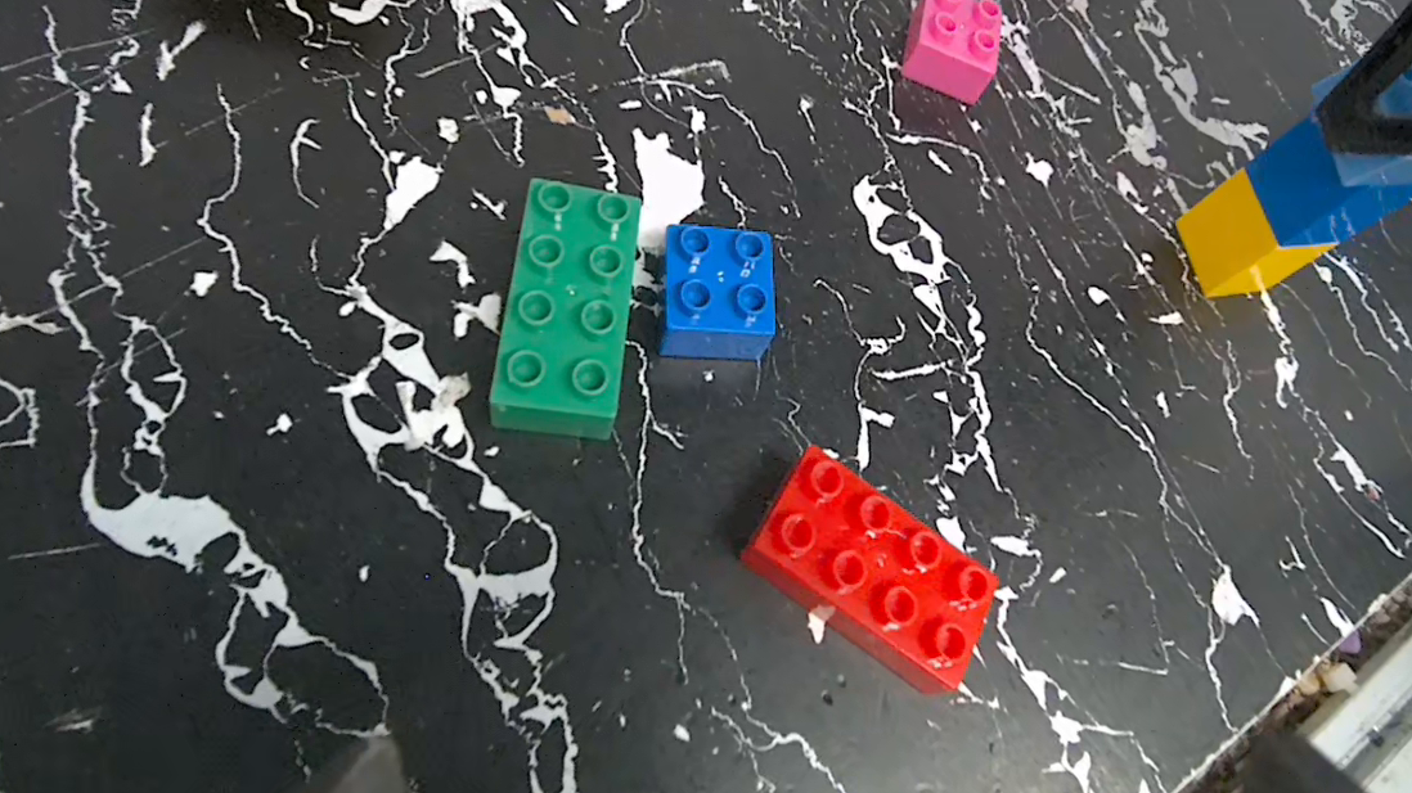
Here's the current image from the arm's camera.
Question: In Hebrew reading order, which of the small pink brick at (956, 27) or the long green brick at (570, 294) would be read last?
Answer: the long green brick

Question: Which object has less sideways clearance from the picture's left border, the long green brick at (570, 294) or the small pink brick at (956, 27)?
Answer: the long green brick

